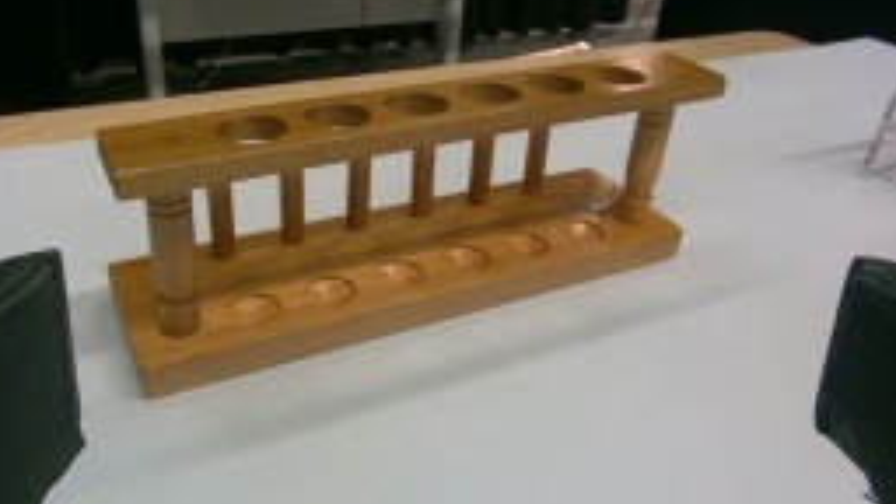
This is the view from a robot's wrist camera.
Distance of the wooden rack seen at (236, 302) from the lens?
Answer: about 28.4 cm
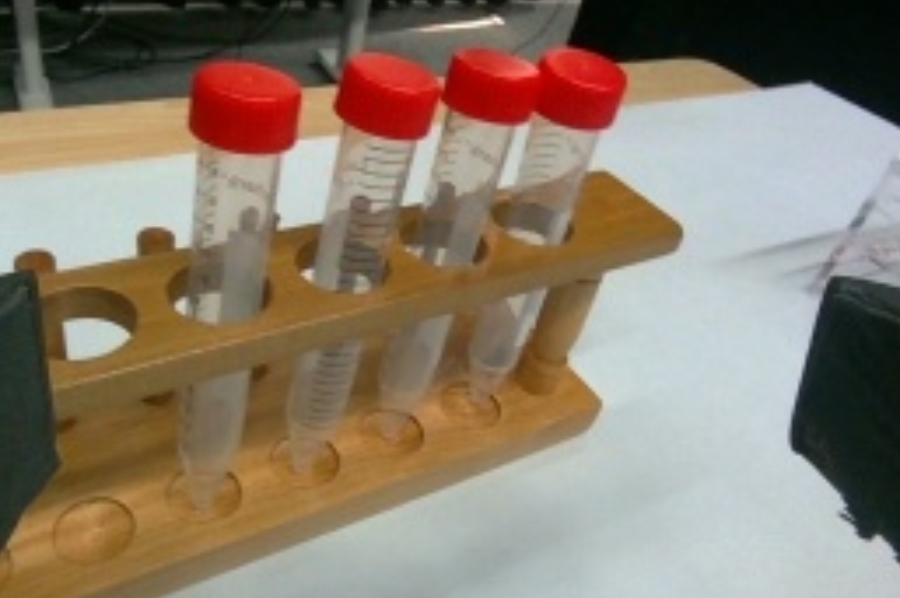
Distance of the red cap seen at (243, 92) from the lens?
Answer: about 13.9 cm
